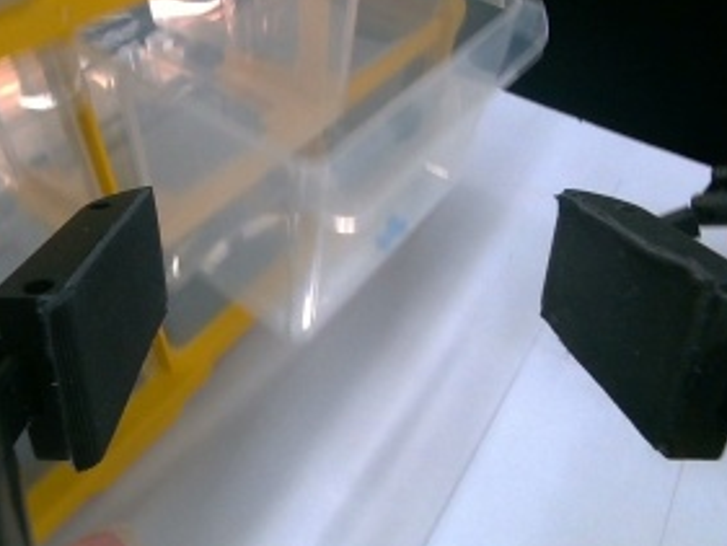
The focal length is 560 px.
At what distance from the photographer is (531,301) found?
37.1 centimetres

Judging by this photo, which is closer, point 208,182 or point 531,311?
point 208,182

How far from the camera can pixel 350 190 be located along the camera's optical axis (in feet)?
0.450

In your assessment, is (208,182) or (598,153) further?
(598,153)

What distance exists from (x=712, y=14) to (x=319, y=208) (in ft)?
3.424

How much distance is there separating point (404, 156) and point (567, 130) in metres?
0.393

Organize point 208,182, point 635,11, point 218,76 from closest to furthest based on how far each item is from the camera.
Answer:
point 208,182 → point 218,76 → point 635,11

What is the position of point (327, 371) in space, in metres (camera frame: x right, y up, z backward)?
(-0.021, -0.056, -0.319)

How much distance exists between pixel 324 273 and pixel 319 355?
0.160m

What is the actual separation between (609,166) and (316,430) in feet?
1.092

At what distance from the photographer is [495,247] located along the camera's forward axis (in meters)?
0.399

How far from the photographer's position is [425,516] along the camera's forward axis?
10.78 inches

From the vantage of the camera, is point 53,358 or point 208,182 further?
point 208,182

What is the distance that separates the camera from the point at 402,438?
298 mm

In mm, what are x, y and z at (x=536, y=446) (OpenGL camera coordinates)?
(91, -92, -306)

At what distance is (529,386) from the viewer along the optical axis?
1.078ft

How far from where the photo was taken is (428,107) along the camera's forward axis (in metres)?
0.155

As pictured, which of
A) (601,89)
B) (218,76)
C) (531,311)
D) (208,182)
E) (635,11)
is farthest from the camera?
(601,89)

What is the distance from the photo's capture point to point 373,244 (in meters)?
0.204

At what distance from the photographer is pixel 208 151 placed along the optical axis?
14.3cm

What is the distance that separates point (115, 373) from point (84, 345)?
0.011 meters

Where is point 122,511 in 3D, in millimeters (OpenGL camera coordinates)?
(-114, -113, -257)

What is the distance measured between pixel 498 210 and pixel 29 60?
0.339m
